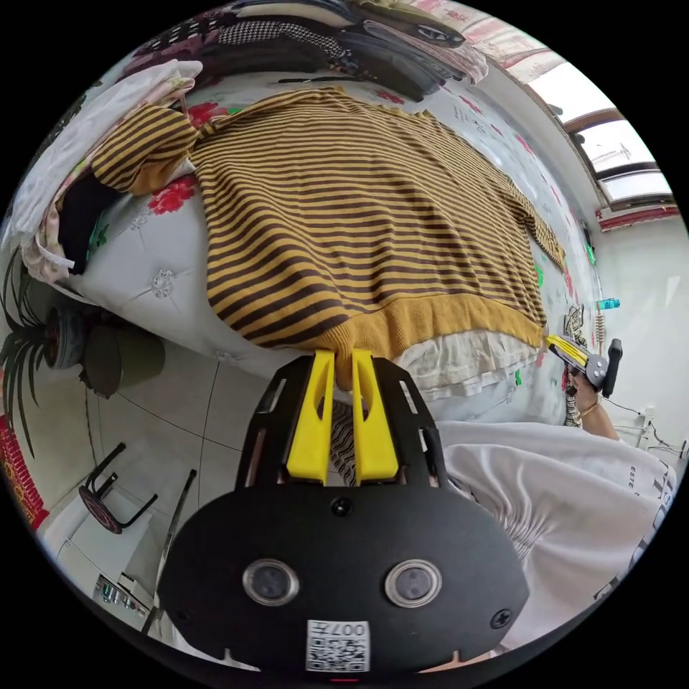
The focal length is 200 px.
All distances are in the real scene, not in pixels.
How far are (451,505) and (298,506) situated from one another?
45 millimetres

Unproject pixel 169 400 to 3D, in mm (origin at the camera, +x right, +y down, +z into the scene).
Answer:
(-1191, 337, 1002)

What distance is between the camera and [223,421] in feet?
3.619

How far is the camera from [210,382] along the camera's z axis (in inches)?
42.69

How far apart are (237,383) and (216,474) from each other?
0.685m

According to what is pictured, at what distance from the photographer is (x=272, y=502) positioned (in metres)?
0.046

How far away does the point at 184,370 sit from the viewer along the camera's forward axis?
3.410ft

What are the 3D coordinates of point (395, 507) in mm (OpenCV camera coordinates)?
(13, 45, 46)

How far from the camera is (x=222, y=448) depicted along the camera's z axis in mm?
1090

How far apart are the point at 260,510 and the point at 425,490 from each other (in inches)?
1.94

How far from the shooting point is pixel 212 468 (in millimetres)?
1054

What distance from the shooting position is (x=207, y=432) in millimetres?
1071

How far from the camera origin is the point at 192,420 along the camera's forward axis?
3.429ft

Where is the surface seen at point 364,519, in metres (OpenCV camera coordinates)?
(0.004, 0.046, 0.043)

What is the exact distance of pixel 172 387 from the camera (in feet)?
3.321
